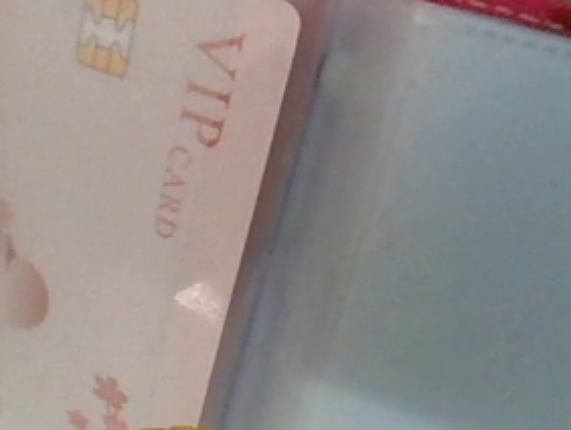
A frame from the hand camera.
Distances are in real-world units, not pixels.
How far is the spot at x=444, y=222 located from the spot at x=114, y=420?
Roughly 0.068 m
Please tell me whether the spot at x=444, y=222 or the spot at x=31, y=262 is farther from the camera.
The spot at x=31, y=262
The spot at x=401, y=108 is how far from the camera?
Roughly 0.104 m
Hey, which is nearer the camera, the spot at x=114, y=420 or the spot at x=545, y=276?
The spot at x=545, y=276
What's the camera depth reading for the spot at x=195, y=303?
Roughly 0.123 m
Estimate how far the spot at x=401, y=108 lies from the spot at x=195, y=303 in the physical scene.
Roughly 0.044 m
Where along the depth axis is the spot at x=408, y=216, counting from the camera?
Roughly 0.107 m
